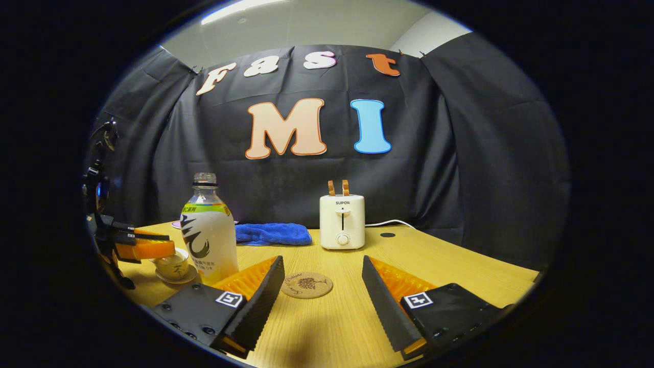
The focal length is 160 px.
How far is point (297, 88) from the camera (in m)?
0.871
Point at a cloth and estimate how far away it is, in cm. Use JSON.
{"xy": [255, 234], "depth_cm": 55.7}
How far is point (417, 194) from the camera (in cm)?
88.0
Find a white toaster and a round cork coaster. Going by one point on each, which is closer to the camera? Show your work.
White toaster: at (341, 207), depth ≈ 50.9 cm
Round cork coaster: at (307, 285), depth ≈ 28.7 cm
Depths: 28.7 < 50.9
Closer: round cork coaster
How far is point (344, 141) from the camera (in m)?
0.883
